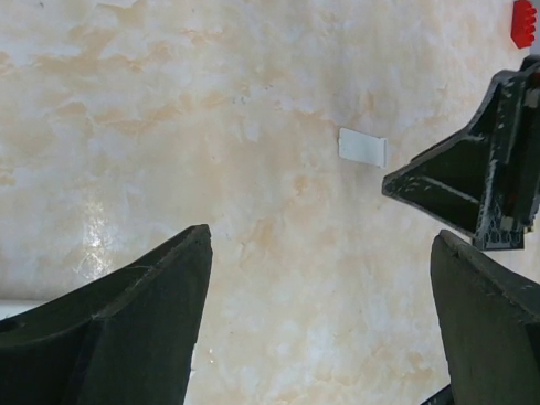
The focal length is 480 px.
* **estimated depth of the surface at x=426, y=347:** 44.9 centimetres
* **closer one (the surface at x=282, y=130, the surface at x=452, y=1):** the surface at x=282, y=130
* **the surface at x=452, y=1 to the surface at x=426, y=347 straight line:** 37.8 centimetres
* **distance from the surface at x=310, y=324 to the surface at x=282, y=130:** 14.0 centimetres
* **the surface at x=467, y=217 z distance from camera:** 29.5 centimetres
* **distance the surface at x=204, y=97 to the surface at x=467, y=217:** 18.1 centimetres
